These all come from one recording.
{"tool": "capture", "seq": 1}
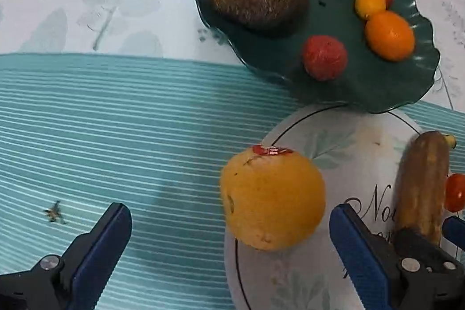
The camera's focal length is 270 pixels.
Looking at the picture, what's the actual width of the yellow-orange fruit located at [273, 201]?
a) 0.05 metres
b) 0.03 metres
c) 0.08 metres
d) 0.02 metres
a
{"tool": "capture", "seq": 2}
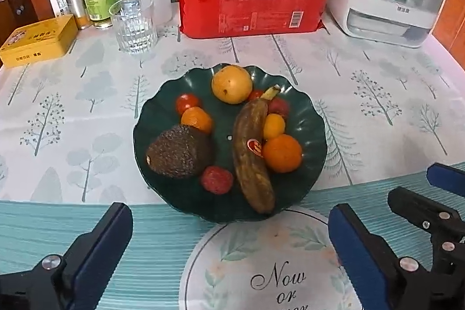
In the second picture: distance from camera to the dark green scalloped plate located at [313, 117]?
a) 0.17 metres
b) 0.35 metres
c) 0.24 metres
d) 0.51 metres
b
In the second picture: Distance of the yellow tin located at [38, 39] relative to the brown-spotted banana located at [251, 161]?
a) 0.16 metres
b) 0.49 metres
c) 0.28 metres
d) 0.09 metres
b
